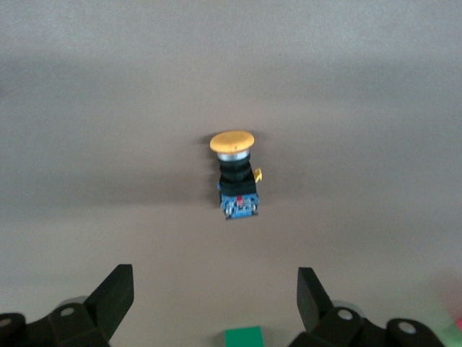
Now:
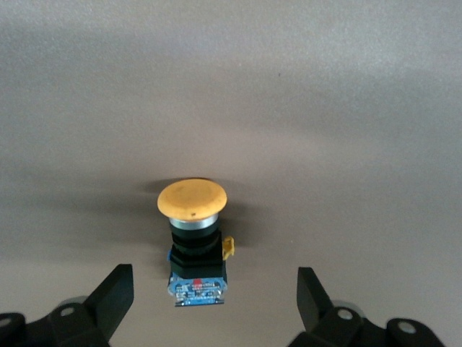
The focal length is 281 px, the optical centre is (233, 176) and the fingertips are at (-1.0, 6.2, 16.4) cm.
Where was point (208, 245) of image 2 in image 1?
[245, 172]
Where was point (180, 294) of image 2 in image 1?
[229, 209]
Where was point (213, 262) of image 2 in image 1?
[248, 182]
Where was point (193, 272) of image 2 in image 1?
[236, 191]
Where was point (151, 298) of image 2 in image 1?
[206, 223]
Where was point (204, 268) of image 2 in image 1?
[243, 187]
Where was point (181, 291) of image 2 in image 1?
[229, 207]
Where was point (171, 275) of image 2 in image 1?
[221, 196]
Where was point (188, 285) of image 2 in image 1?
[233, 201]
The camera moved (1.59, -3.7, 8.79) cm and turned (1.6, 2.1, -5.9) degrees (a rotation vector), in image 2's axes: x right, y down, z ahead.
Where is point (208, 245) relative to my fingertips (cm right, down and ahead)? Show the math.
Match in image 1: (245, 172)
Lens distortion: small
Without the rotation = (245, 172) rotated by (-1.6, -2.1, 5.9) degrees = (235, 181)
Parallax in y = 181 - 245 = -64 px
Pixels from centre = 181 - 176 = 5 px
Depth = (focal length × move down - pixels from centre × move ahead) / parallax = (281 × (-3.7) - 5 × 8.79) / (-64) = (-1039.7 - 43.95) / (-64) = -1083.65 / (-64) = 16.9 cm
Right of the camera = (x - centre x) × depth / focal length = (208 - 233) × 16.9 / 281 = -1.5 cm
Down from the camera = (y - centre y) × depth / focal length = (245 - 176) × 16.9 / 281 = 4.1 cm
Offset = (right, down, depth) - fingertips = (-1.5, 4.1, 16.9) - (-1.0, 6.2, 16.4) = (-0.5, -2.1, 0.5) cm
Between the fingers? no
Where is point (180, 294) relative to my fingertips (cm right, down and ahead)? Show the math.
Match in image 1: (229, 209)
Lens distortion: small
Without the rotation = (229, 209) rotated by (-1.6, -2.1, 5.9) degrees = (215, 216)
Parallax in y = 216 - 294 = -78 px
Pixels from centre = 216 - 176 = 40 px
Depth = (focal length × move down - pixels from centre × move ahead) / parallax = (281 × (-3.7) - 40 × 8.79) / (-78) = (-1039.7 - 351.6) / (-78) = -1391.3 / (-78) = 17.8 cm
Right of the camera = (x - centre x) × depth / focal length = (180 - 233) × 17.8 / 281 = -3.4 cm
Down from the camera = (y - centre y) × depth / focal length = (294 - 176) × 17.8 / 281 = 7.5 cm
Offset = (right, down, depth) - fingertips = (-3.4, 7.5, 17.8) - (-1.0, 6.2, 16.4) = (-2.4, 1.3, 1.4) cm
Between the fingers? maybe
